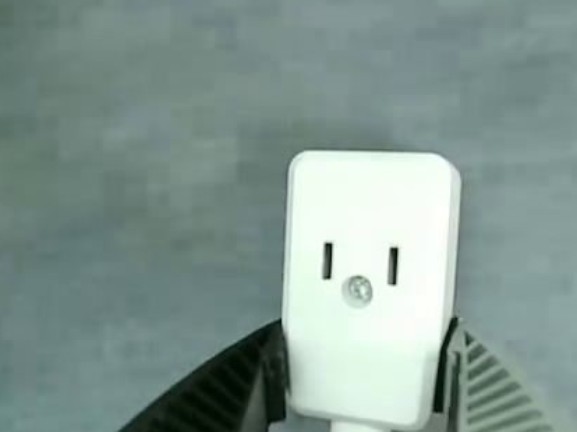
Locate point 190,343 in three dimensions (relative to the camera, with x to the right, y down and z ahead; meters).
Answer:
(-0.022, 0.029, 0.144)

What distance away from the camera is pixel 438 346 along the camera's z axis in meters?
0.12

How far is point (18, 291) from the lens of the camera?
0.506 feet

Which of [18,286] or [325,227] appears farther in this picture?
[18,286]

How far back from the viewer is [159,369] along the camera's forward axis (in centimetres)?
14.7

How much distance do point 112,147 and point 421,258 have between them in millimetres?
72

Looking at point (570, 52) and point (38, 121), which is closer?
point (570, 52)

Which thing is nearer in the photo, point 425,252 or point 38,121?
point 425,252

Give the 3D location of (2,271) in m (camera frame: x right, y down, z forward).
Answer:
(-0.068, 0.013, 0.154)

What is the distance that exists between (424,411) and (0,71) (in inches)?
4.57

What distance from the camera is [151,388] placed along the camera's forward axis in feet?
0.49

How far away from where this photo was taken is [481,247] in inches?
4.89

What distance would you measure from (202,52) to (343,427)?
8.1cm

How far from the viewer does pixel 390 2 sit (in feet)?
0.40

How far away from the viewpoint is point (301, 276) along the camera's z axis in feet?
0.41

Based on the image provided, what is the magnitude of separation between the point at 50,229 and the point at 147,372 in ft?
0.13

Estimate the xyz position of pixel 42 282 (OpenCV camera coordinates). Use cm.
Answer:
(-5.8, 1.6, 15.2)

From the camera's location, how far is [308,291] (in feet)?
0.40

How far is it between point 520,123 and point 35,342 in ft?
0.40

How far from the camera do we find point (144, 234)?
14.2 cm

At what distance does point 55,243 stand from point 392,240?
3.15 inches
